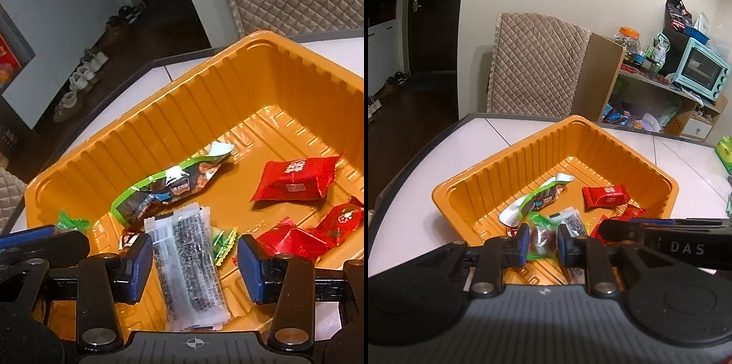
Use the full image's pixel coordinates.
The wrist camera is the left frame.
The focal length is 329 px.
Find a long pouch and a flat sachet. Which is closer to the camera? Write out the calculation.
Long pouch: at (168, 187), depth ≈ 26.6 cm
Flat sachet: at (191, 276), depth ≈ 20.6 cm
Comparison: 20.6 < 26.6
Closer to the camera: flat sachet
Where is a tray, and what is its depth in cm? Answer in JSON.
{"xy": [151, 123], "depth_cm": 28.8}
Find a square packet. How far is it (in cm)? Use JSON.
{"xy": [296, 185], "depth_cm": 22.3}
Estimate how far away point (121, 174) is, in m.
0.30
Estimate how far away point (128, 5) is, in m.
2.79
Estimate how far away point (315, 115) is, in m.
0.26
